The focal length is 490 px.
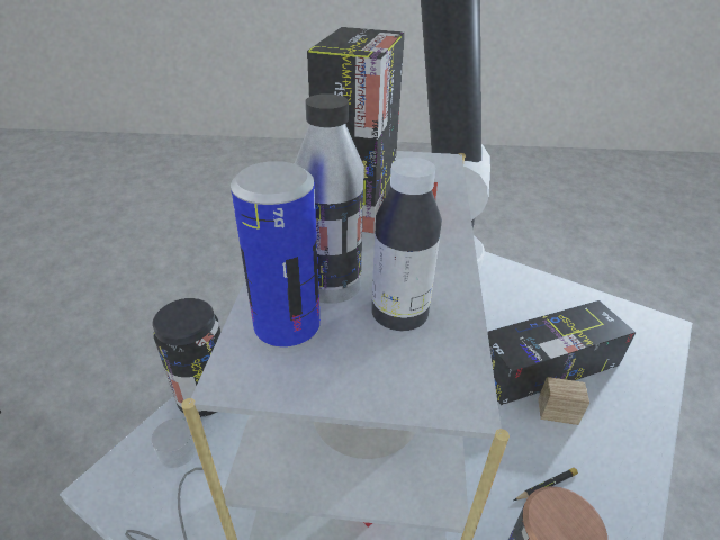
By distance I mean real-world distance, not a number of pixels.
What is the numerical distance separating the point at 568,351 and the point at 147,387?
1265 millimetres

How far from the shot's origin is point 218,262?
1980 millimetres

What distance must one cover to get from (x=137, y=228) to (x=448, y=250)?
2.003 m

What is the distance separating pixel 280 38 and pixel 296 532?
2631 millimetres

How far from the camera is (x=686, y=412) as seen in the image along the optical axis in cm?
144.5

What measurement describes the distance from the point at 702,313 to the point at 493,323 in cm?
143.7

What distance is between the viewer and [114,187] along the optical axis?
2457 millimetres

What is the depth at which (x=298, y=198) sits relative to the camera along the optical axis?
11.78 inches

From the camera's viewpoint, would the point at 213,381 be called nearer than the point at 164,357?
Yes

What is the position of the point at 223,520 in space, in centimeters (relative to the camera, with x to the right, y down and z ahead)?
(-12.0, 22.0, 42.8)

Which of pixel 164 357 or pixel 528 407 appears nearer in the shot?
pixel 164 357

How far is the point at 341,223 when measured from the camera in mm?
369

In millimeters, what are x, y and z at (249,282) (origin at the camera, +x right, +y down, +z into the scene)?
(-78, 9, 344)

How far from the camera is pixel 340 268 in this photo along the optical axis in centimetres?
39.5

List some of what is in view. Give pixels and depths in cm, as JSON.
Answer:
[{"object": "cylinder", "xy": [173, 443], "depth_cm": 58.1}, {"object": "bottle", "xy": [406, 246], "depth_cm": 34.1}, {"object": "block", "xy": [563, 401], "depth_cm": 62.7}]

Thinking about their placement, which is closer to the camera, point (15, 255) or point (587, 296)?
point (587, 296)

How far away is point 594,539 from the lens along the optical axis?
0.431m

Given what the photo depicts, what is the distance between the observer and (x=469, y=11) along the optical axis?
653 mm
